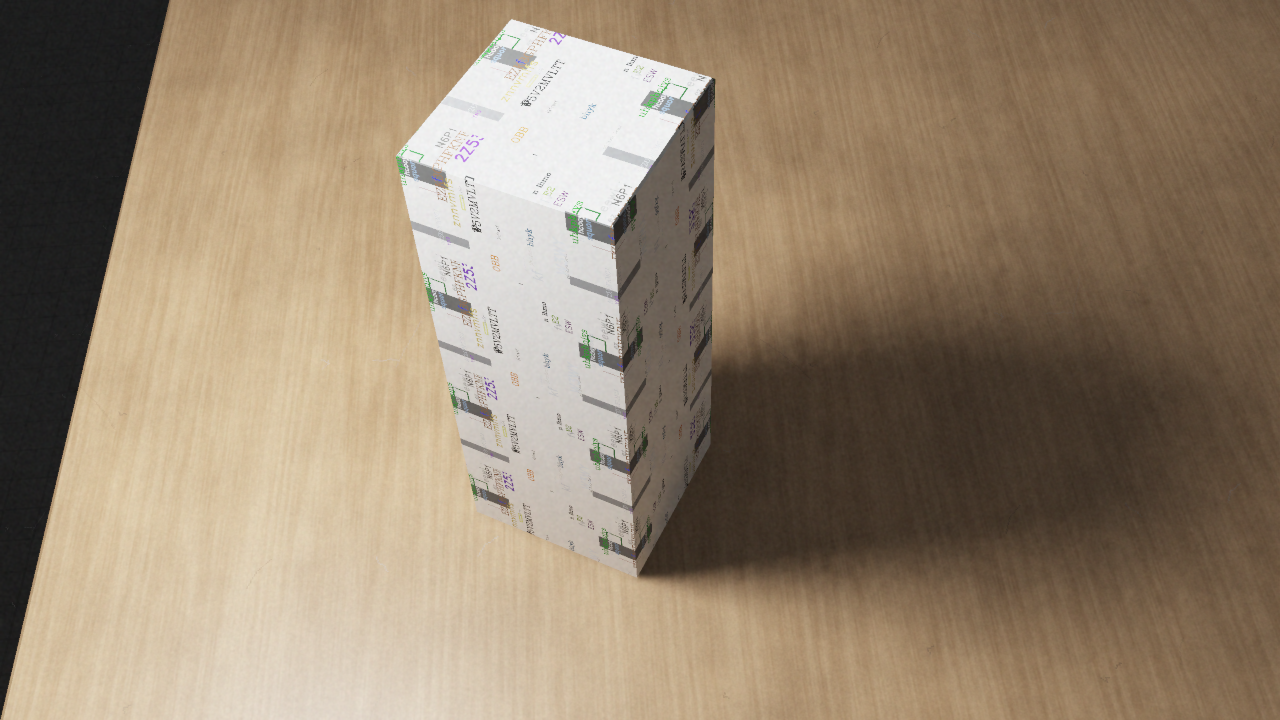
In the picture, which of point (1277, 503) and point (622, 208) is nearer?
point (622, 208)

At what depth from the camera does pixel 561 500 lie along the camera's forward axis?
20.15 inches

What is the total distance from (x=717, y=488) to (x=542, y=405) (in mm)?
114

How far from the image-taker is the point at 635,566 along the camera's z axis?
1.719 feet

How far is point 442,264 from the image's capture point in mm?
433

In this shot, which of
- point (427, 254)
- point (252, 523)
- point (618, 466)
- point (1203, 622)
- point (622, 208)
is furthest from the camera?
point (252, 523)

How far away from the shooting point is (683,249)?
1.464ft

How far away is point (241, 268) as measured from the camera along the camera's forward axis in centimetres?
63.8

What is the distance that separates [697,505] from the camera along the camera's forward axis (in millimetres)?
550

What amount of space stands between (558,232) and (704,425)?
17.3 cm

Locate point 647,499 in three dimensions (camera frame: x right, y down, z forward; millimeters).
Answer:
(3, 51, 507)

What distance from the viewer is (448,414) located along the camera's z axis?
58.2cm

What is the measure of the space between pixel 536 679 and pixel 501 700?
15 mm

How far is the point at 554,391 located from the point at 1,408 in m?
1.10

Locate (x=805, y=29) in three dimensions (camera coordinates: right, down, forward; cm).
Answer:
(8.6, -17.3, 73.1)

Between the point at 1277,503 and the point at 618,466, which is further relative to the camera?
the point at 1277,503

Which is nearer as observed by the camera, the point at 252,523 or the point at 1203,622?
the point at 1203,622

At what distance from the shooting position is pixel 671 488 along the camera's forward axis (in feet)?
1.75

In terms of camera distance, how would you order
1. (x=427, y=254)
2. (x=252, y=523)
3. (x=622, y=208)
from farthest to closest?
(x=252, y=523)
(x=427, y=254)
(x=622, y=208)

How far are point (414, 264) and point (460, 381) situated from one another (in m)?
0.17

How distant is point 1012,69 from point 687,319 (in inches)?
12.43

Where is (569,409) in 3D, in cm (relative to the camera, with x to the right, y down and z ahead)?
(-2.3, 1.6, 46.2)

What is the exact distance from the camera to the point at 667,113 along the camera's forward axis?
0.41m
